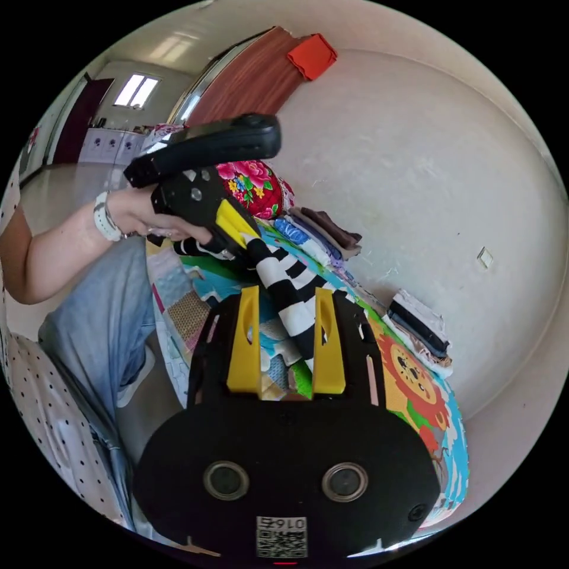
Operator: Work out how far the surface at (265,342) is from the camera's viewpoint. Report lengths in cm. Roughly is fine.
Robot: Its depth is about 24cm.
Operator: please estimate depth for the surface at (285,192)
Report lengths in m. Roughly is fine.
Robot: The surface at (285,192) sits about 1.07m away.
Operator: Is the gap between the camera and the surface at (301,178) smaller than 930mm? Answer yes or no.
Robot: No.
